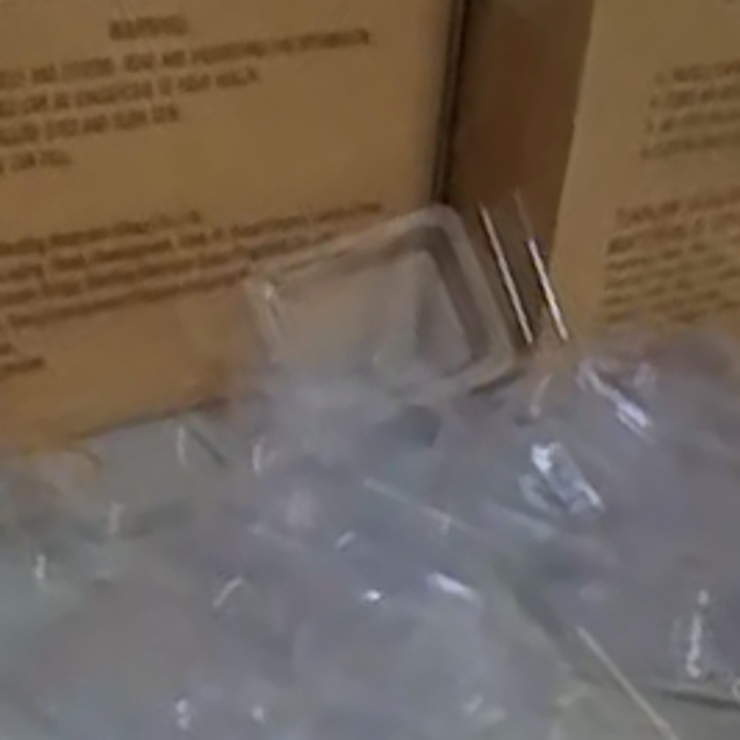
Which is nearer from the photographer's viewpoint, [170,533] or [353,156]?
[170,533]

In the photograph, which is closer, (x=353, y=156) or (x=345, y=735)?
(x=345, y=735)

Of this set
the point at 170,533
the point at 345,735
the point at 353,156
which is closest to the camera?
the point at 345,735

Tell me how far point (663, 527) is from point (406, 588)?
9.9cm

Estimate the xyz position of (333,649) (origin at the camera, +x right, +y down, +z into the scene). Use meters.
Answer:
(-0.012, 0.090, 0.539)

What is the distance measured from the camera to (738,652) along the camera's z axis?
1.791 feet

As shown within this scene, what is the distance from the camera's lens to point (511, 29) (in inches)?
25.60

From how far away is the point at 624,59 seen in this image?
616 mm

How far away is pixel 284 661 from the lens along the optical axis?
0.532m

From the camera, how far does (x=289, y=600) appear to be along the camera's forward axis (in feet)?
1.796

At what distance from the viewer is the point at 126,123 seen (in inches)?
23.42

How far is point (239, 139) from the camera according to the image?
0.628m

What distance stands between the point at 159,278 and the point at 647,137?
0.665 feet

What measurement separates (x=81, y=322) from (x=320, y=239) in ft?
0.353

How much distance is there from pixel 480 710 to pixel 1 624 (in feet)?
0.525

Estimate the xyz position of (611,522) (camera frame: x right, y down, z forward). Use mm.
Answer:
(87, 54, 602)

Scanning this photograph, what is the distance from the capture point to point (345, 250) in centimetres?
67.4

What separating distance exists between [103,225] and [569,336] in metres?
0.193

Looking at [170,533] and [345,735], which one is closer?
[345,735]

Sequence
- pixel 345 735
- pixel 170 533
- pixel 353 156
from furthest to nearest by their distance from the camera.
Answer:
pixel 353 156, pixel 170 533, pixel 345 735

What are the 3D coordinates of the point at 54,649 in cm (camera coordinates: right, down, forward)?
(-10.2, 8.9, 53.5)

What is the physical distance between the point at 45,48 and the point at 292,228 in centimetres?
14.5

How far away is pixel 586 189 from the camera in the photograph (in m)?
0.640
